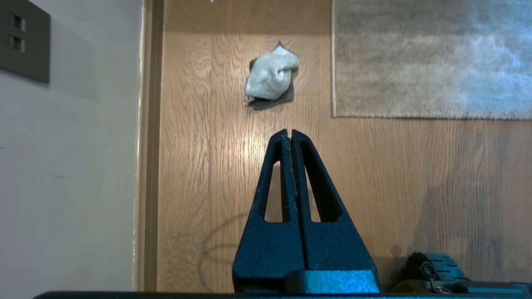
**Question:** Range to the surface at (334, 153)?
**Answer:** 24.5 inches.

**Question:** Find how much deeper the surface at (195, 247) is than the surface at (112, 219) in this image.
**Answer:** 5.7 inches.

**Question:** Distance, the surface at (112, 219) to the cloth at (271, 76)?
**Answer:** 15.3 inches.

